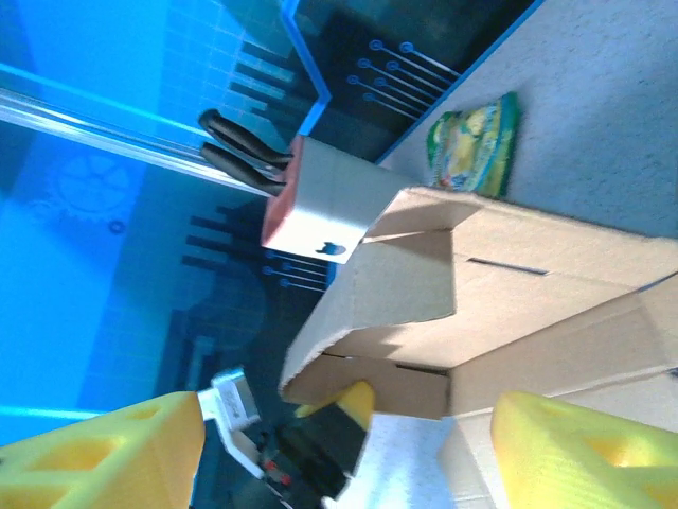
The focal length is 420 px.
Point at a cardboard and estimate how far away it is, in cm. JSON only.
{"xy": [420, 291], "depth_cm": 15.7}
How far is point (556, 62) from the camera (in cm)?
43.0
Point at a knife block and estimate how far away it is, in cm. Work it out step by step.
Position in the image: (335, 193)
Endpoints: (316, 258), (356, 158)
Apparent size = √((356 - 316)² + (258 - 158)²) = 108 px
Physical size ≈ 14.8 cm
Distance = focal length · physical size / apparent size = 420 · 14.8 / 108 = 57.6 cm
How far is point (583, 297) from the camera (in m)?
0.22
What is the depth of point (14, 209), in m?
0.70
